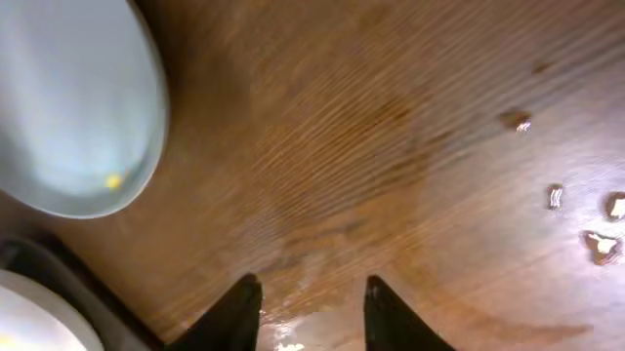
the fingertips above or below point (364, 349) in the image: above
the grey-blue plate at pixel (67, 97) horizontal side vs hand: left
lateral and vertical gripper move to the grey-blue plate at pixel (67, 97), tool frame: 17.1 centimeters left, 2.8 centimeters up
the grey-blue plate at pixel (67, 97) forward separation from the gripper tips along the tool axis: 15.0 centimeters
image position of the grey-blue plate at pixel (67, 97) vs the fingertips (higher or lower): higher
